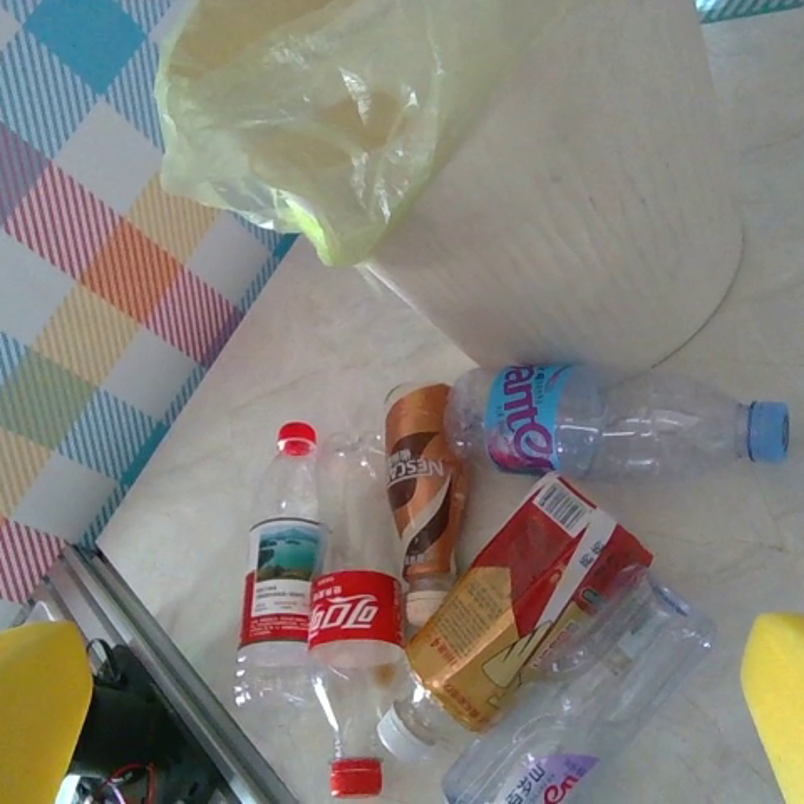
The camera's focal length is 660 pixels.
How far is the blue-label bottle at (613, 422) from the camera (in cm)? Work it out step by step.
Real size: about 19.3 cm
Edge pixels: (447, 412), (787, 434)
Size in the image = sqrt((787 - 447)^2 + (434 - 412)^2) = 341 px
Distance from the camera = focal length * real size / size in the image = 660 * 19.3 / 341 = 37.4 cm
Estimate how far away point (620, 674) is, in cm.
32.5
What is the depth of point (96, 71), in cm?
67.8
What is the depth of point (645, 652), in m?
0.328
